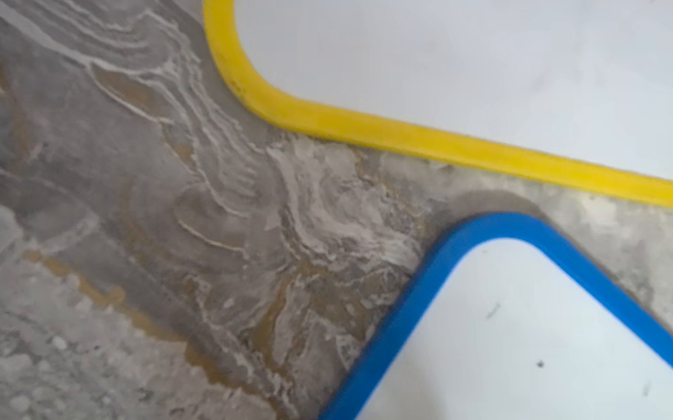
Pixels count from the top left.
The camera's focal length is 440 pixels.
What distance is point (269,41) from the camera at?
A: 9.4 centimeters B: 13.6 centimeters
Answer: A
how far away is point (293,301) from the camera in this shot
A: 9.5 centimeters B: 4.9 centimeters
Answer: A
What distance is point (585,331) from the camera at?
A: 10.6 centimeters B: 5.8 centimeters C: 3.2 centimeters D: 19.3 centimeters
Answer: A
the depth at point (413,130)?
A: 5.0 centimeters B: 9.7 centimeters C: 1.3 centimeters D: 2.6 centimeters
Answer: B
Does point (384,133) lie beyond 5 centimeters of the camera?
A: No B: Yes
Answer: B
For the log: distance between point (293,301) and point (413,130)?
A: 4.3 centimeters B: 8.8 centimeters
Answer: A
From this vantage point, how far off is point (51,83)?
A: 12.4 centimeters B: 8.8 centimeters
Answer: B
depth from camera for point (104,5)
A: 33.4 centimeters B: 21.5 centimeters C: 8.9 centimeters D: 13.9 centimeters
Answer: C
